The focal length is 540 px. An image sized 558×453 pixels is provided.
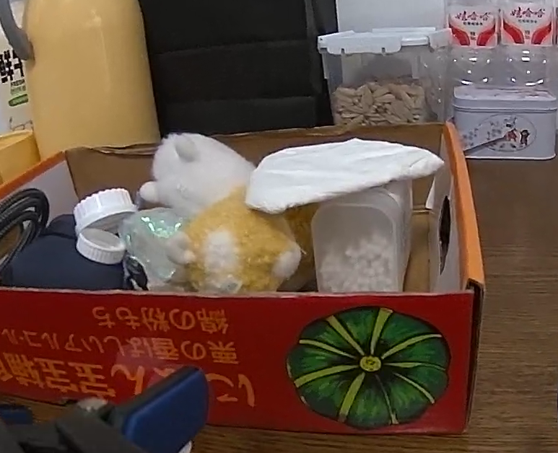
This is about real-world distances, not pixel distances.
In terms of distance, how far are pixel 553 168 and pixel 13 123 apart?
63.8 centimetres

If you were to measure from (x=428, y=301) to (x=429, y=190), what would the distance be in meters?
0.224

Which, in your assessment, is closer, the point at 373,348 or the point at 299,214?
the point at 373,348

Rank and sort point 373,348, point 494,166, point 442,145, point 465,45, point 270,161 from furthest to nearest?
point 465,45 → point 494,166 → point 442,145 → point 270,161 → point 373,348

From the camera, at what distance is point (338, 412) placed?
0.201 meters

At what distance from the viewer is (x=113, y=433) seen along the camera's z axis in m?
0.081

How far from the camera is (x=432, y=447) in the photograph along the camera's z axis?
0.194m

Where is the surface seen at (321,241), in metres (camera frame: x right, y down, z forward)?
(0.021, 0.007, 0.270)

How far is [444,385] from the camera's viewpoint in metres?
0.184

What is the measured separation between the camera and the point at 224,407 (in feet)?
0.706

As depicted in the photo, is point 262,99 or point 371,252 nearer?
point 371,252

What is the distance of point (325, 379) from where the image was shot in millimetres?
194

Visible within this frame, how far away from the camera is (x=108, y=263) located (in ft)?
0.992

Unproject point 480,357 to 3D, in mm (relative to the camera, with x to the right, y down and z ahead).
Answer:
(95, 63, 238)

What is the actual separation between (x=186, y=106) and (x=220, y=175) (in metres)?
0.345

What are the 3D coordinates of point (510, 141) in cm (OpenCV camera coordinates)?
(22.5, -8.6, 49.0)

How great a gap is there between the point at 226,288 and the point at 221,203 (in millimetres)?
47

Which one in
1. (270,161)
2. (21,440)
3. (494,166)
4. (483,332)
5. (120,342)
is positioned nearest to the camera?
(21,440)

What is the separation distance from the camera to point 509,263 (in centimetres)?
31.4

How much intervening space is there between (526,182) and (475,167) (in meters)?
0.059

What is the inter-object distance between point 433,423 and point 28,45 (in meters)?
0.490

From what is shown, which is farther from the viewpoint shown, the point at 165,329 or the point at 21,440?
the point at 165,329

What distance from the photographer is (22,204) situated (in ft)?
0.977
